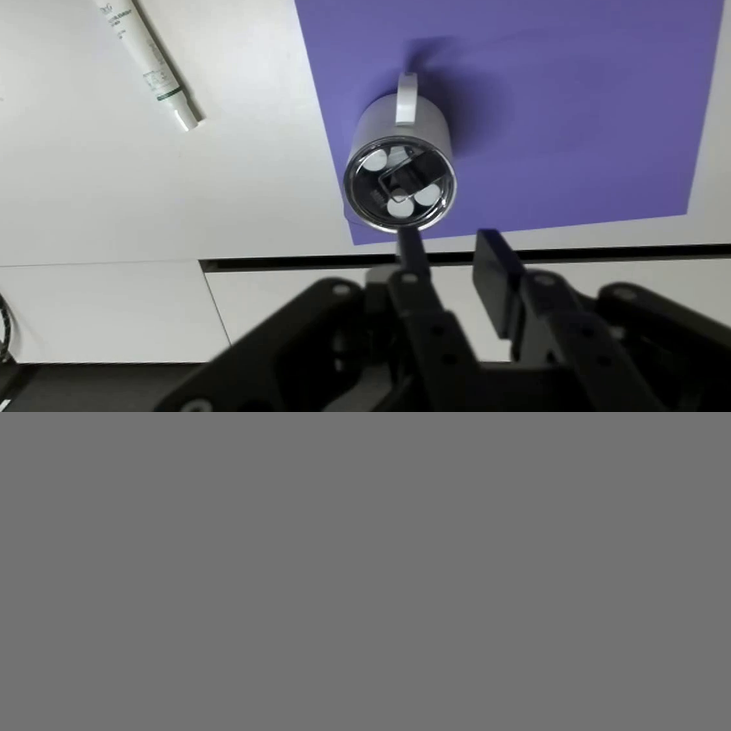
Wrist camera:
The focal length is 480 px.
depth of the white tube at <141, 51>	0.40 meters
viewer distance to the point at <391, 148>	0.35 meters
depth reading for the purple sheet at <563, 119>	0.42 meters
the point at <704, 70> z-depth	0.38 meters
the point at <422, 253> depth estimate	0.15 meters
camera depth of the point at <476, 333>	0.57 meters
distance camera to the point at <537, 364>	0.11 meters
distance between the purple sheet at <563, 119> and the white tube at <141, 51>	0.37 meters
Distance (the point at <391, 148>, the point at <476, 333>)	0.31 meters
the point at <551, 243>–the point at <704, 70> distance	0.20 meters
